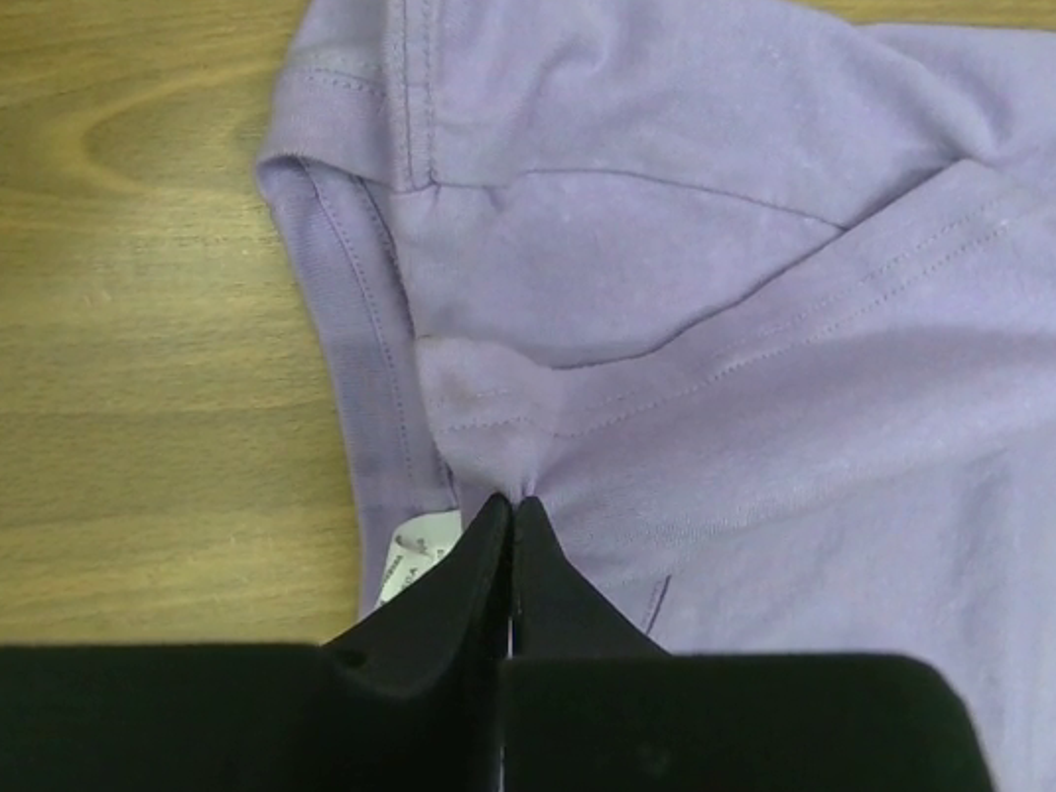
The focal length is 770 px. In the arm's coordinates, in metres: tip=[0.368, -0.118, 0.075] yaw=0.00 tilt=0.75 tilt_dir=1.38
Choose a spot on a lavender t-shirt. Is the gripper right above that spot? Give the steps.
Lavender t-shirt: pixel (779, 288)
Going straight down, the gripper lands at: (492, 476)
Error right in the image ≈ 0.079 m
Error up in the image ≈ 0.045 m
Image right, in the arm's axes = (cos(yaw), sin(yaw)) = (cos(0.00), sin(0.00)) = (1.000, 0.000)
Image up, in the arm's axes = (-sin(yaw), cos(yaw)) = (0.000, 1.000)
Move = error right × image right + error up × image up = 0.079 × (1.000, 0.000) + 0.045 × (0.000, 1.000) = (0.079, 0.045) m
Target = tip + move = (0.368, -0.118) + (0.079, 0.045) = (0.447, -0.073) m
Length of the move = √(0.079² + 0.045²) = 0.091 m
Lined up (within 0.02 m)? 0.091 ≥ 0.02, so no
